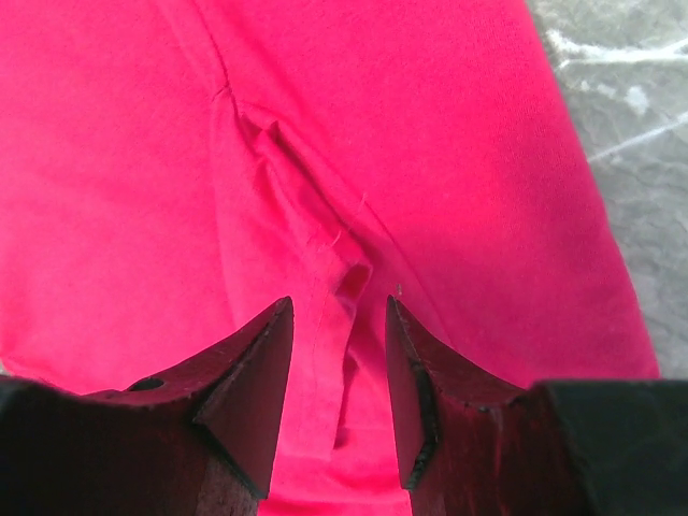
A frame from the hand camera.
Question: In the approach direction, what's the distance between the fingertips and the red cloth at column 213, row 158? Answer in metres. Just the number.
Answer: 0.052

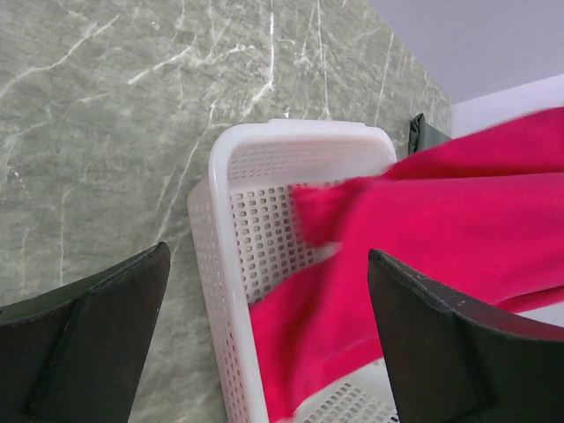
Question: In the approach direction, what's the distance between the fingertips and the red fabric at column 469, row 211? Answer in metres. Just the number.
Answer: 0.094

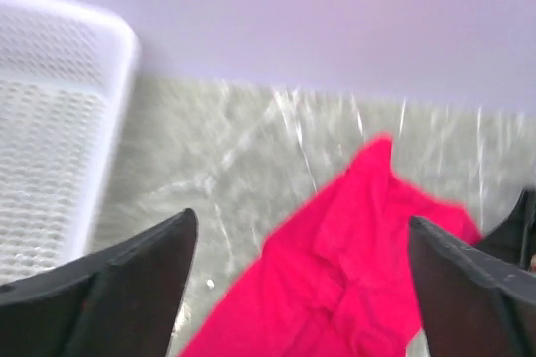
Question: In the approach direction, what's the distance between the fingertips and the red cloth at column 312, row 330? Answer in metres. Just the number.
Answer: 0.066

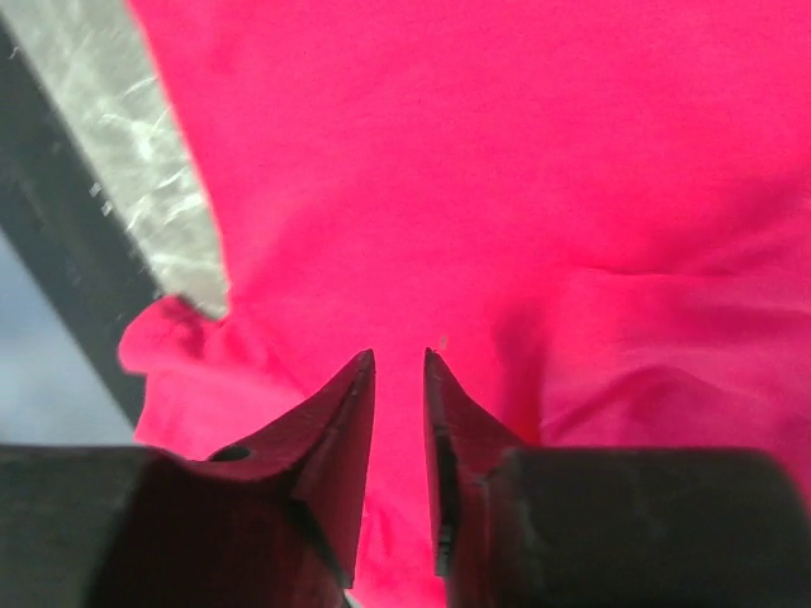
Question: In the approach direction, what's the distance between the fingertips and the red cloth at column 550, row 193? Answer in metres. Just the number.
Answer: 0.045

